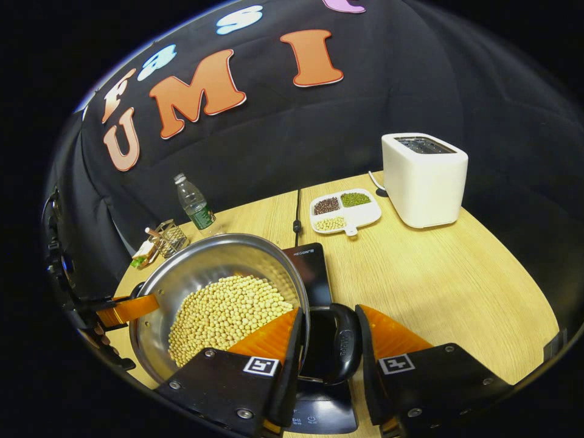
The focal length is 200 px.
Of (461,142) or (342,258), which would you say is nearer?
(342,258)

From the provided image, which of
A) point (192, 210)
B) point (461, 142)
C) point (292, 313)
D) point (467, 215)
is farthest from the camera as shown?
point (461, 142)

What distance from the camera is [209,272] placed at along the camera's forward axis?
0.861 feet

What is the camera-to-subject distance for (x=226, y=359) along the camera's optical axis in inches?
2.57

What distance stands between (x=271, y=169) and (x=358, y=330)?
2.209 ft

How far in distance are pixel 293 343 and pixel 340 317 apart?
0.139 feet

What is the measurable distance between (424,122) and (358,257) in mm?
663

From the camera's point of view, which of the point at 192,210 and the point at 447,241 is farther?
the point at 192,210

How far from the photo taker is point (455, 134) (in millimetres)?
520

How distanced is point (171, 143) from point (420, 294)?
89.1 centimetres

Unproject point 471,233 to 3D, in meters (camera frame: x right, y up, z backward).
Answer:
(0.325, -0.028, -0.246)

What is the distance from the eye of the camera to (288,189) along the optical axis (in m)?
0.746

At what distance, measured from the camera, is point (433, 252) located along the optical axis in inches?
10.07

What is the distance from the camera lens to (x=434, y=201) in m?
0.258

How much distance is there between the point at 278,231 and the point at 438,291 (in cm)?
36.6

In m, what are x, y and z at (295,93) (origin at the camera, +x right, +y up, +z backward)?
(-0.009, 0.471, -0.523)

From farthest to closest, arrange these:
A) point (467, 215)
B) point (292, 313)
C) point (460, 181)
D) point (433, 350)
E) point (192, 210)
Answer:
point (192, 210)
point (467, 215)
point (460, 181)
point (292, 313)
point (433, 350)

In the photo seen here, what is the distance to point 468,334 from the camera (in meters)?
0.119

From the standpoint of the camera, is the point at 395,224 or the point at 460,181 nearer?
the point at 460,181

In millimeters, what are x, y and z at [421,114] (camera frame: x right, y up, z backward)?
(459, 462, -513)

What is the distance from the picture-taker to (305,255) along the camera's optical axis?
28.8 cm

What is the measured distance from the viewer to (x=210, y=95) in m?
0.501

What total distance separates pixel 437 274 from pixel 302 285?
0.219m
